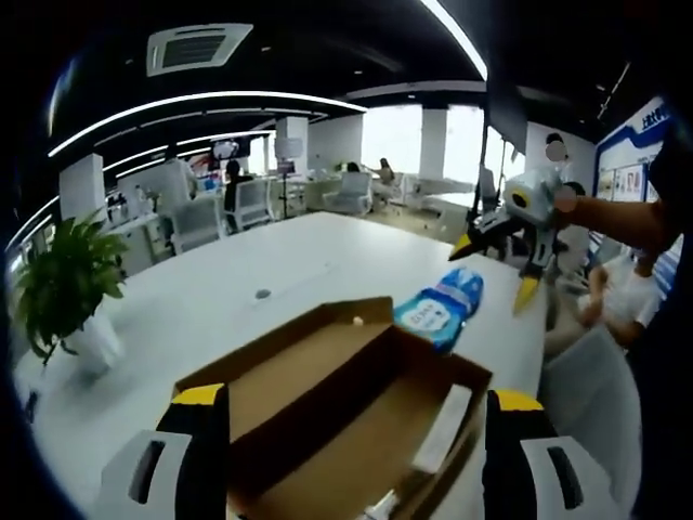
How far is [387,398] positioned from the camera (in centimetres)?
30.1

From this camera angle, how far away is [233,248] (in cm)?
79.8

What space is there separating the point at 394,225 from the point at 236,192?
2.470m

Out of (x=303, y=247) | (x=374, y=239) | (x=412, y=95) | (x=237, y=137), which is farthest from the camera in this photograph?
(x=412, y=95)

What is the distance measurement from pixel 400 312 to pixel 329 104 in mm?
5799

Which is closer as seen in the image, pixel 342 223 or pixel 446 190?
pixel 342 223

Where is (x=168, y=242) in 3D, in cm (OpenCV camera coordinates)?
(-202.1, -46.7, 178.6)

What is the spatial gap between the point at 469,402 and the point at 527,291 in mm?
159

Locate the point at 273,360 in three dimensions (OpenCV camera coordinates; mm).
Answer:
(-134, 117, 332)

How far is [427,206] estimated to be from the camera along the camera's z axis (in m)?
4.241

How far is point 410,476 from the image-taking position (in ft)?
0.642

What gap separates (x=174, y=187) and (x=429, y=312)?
8.574 ft

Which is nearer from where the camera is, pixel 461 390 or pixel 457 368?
pixel 461 390

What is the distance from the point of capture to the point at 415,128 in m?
3.755

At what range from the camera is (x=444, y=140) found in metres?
3.531

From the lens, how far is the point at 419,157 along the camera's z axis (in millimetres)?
3993

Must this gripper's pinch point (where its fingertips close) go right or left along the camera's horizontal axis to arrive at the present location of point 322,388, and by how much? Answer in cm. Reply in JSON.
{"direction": "left", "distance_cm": 3.7}

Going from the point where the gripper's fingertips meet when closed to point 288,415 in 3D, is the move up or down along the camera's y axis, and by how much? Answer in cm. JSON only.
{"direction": "down", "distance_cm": 8.1}

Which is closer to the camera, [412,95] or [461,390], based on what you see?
[461,390]

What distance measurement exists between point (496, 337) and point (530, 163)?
4.306 m

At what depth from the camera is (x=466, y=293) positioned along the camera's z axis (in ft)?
1.551

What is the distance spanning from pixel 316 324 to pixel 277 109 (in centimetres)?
559.6

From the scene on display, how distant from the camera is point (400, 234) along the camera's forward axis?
3.113ft

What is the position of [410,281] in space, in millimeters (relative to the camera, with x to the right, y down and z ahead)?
(139, -13, 599)

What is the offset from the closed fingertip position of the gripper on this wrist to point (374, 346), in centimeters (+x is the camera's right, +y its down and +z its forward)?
(2.3, 2.7, 16.5)

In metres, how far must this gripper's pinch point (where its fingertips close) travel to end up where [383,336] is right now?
0.182

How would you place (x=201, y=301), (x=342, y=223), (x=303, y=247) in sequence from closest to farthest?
(x=201, y=301) < (x=303, y=247) < (x=342, y=223)
